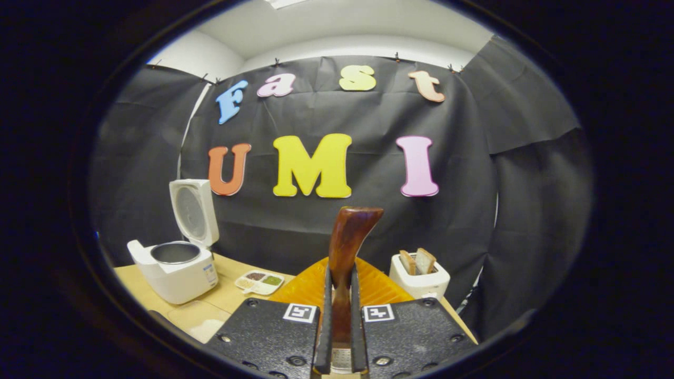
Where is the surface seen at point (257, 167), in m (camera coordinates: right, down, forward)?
(-0.344, -0.123, 0.661)

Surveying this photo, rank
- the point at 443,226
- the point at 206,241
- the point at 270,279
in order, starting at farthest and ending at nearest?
the point at 443,226, the point at 270,279, the point at 206,241

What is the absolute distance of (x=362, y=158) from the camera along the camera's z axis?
0.67m

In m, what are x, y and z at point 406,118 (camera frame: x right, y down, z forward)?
(0.311, -0.383, 0.656)

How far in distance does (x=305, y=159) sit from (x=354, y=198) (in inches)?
10.73

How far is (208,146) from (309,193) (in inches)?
22.34

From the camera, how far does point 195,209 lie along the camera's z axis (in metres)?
0.34

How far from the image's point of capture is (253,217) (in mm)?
658

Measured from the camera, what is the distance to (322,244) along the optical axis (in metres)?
0.69

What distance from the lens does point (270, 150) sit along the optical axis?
67.2cm

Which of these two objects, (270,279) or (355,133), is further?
(355,133)

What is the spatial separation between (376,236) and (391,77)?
923 millimetres

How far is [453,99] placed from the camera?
0.62 metres

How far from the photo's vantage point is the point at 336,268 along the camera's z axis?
109 mm

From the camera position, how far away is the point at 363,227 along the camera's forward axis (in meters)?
0.10

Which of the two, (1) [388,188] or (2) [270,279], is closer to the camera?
(2) [270,279]

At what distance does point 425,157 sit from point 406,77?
55.5 centimetres

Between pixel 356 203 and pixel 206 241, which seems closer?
pixel 206 241

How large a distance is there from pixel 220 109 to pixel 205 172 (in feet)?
1.30

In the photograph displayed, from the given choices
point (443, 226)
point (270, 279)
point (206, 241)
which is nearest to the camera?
point (206, 241)

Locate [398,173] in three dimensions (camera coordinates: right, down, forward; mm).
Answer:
(244, -88, 642)

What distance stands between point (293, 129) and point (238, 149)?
269 mm

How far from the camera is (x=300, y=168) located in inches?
26.82
